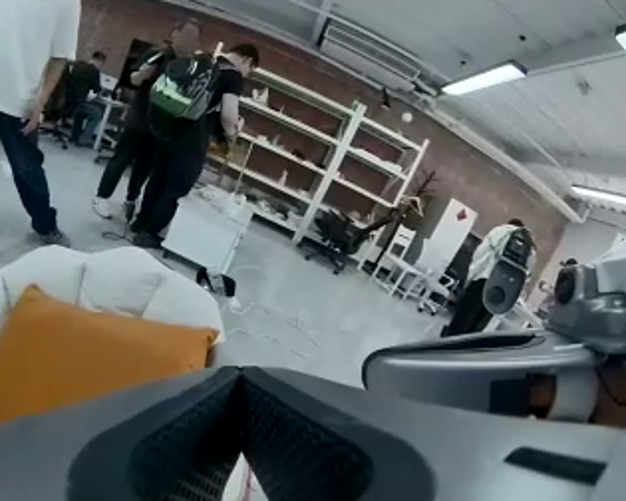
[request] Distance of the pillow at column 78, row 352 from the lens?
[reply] ~1.6 ft.
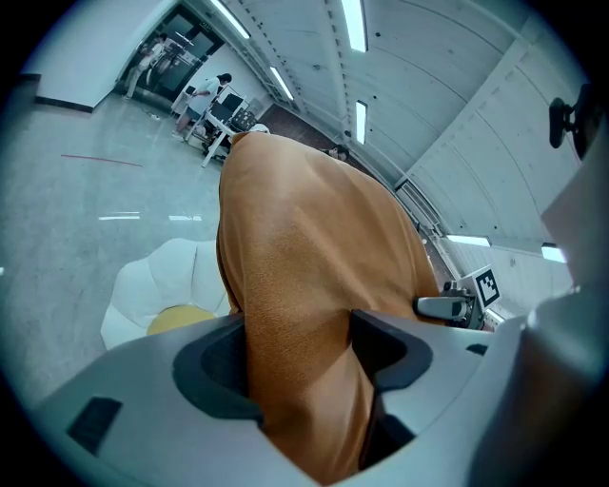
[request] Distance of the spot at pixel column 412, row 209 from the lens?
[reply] ~10.5 ft.
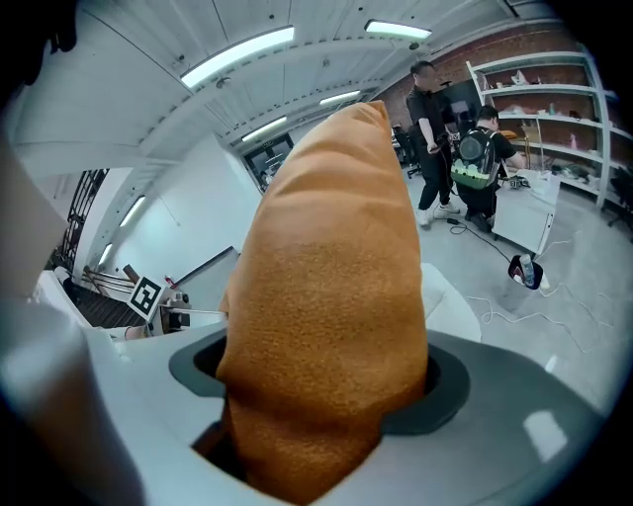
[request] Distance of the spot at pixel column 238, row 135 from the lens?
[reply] ~9.7 ft.
